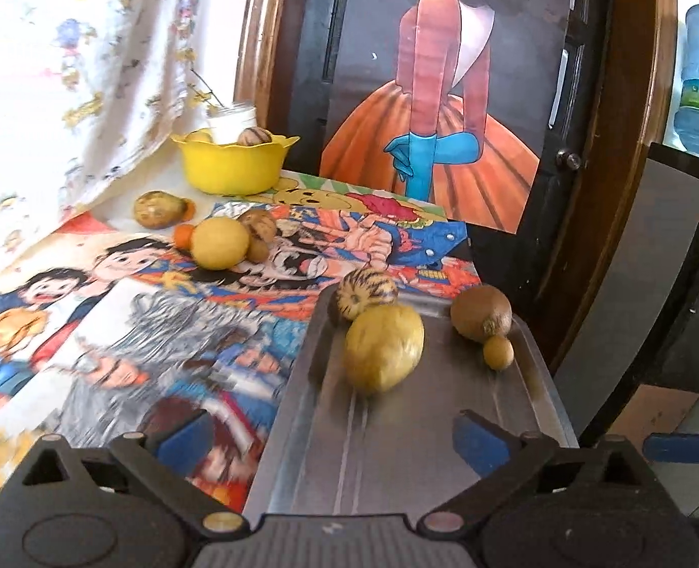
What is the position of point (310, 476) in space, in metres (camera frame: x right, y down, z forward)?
(-0.021, 0.106, 0.187)

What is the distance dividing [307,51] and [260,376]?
876 millimetres

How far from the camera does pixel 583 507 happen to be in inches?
2.09

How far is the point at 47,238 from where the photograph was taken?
0.33 m

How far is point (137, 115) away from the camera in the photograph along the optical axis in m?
0.43

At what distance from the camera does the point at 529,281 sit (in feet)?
3.63

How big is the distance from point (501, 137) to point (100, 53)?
931mm

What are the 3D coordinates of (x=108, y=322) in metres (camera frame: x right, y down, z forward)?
(-0.195, 0.027, 0.259)

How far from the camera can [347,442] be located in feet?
0.70

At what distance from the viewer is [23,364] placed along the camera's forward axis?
19.6 cm

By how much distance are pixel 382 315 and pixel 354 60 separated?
2.708 ft

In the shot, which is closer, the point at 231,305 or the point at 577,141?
the point at 231,305

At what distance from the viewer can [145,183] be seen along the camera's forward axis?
1.773ft

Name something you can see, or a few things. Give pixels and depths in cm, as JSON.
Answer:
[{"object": "brown fruit", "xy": [481, 312], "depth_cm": 30.4}, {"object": "big yellow fruit", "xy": [383, 348], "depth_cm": 23.8}, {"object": "metal tray", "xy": [432, 457], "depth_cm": 21.1}]

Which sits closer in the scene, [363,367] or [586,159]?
[363,367]

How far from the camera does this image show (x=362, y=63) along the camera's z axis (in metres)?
0.83

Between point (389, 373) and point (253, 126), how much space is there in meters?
0.46

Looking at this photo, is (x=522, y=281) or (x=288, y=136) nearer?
(x=288, y=136)
